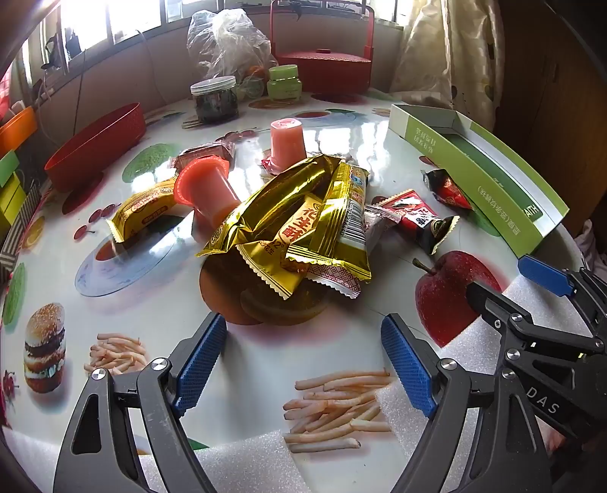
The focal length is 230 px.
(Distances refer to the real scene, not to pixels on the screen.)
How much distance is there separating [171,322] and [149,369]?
0.06m

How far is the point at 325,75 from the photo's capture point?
33.9cm

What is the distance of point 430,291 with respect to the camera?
0.425 feet

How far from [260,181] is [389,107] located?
308mm

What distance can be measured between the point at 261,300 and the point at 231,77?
33.8cm

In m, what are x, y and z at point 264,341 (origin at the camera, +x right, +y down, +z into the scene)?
(-0.019, 0.045, 0.114)

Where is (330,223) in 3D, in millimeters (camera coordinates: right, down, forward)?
(13, -14, 104)

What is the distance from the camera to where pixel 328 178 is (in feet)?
0.58

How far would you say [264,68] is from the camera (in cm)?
32.8

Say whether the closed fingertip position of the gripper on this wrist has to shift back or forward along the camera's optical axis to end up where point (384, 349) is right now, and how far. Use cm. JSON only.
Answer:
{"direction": "back", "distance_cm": 2.0}

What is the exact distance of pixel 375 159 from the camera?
0.21 m

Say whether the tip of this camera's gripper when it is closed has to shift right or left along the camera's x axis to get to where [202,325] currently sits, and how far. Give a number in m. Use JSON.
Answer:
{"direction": "left", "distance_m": 0.046}

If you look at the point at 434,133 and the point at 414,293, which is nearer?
the point at 414,293

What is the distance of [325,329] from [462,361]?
83mm

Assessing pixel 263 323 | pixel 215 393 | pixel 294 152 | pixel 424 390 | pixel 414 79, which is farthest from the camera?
pixel 414 79

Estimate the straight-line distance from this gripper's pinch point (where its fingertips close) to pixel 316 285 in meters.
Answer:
0.02

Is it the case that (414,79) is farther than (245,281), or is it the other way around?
(414,79)

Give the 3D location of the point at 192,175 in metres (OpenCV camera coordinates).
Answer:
(-0.074, -0.054, 0.140)

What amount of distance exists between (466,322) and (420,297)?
0.122ft

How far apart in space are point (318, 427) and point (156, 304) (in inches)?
4.55

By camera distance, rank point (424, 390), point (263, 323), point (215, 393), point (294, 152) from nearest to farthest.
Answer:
1. point (424, 390)
2. point (215, 393)
3. point (263, 323)
4. point (294, 152)

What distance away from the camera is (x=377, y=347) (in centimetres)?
11.1

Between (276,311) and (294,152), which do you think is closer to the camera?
(276,311)

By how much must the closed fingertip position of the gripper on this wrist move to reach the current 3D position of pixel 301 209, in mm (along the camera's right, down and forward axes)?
(0, -63, 12)

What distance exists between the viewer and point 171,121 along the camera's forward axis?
1.019ft

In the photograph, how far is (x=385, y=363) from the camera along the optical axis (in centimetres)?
10.6

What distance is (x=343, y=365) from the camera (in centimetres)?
10.6
